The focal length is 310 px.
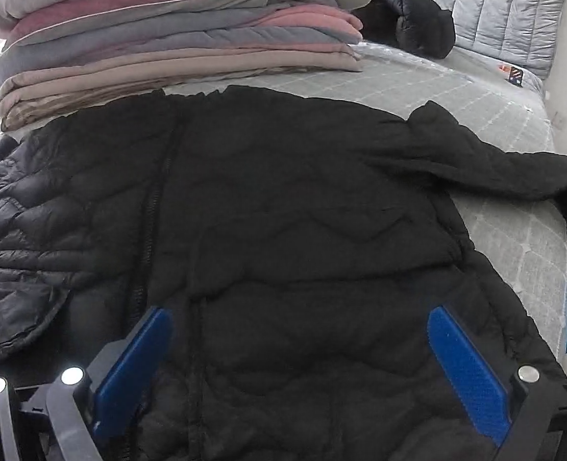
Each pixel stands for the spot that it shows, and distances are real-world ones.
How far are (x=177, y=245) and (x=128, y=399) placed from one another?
17.2 centimetres

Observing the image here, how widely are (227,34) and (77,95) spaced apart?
322mm

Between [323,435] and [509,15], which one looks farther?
[509,15]

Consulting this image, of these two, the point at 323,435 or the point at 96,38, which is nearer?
the point at 323,435

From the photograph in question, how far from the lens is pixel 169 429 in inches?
5.39

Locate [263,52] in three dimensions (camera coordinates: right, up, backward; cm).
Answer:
(-4.6, 36.4, -57.4)

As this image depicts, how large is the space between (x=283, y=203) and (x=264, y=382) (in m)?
0.157

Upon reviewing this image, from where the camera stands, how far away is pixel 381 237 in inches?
9.53

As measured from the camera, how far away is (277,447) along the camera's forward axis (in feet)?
0.421

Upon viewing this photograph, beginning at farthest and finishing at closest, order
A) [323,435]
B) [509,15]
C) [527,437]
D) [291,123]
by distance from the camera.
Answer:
[509,15] → [291,123] → [323,435] → [527,437]

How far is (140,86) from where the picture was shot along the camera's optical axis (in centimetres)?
51.4

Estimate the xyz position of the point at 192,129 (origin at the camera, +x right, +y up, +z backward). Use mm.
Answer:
(-119, 129, -380)

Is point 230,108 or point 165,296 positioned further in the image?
point 230,108

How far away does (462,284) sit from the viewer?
0.677ft

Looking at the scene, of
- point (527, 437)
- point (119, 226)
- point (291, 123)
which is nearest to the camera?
point (527, 437)

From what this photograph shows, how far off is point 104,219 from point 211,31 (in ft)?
1.585

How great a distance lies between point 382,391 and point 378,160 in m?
0.241

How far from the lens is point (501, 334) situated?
0.175 meters

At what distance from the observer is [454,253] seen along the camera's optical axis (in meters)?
0.229

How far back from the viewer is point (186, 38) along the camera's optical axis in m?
0.520

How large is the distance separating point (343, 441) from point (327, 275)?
11.2 cm

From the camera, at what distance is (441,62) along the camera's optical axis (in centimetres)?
90.3

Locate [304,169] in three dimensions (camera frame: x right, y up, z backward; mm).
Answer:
(21, 61, -313)
